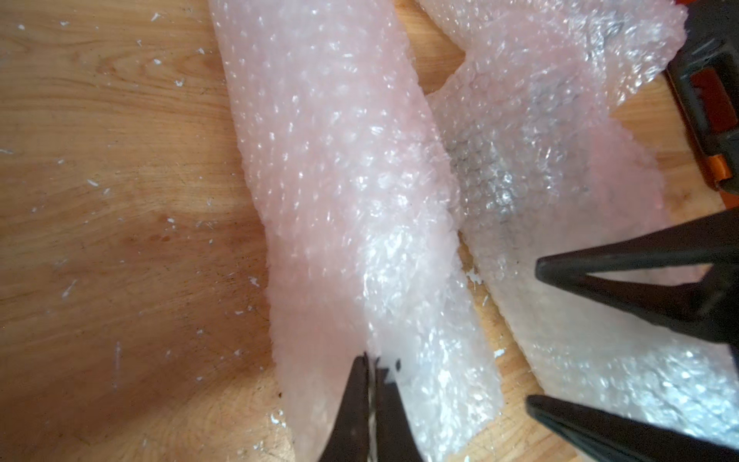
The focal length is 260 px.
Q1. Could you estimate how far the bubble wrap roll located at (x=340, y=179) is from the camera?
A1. 10.3 cm.

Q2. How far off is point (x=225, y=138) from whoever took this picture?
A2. 16.8 cm.

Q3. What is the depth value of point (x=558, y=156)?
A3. 14.4 cm.

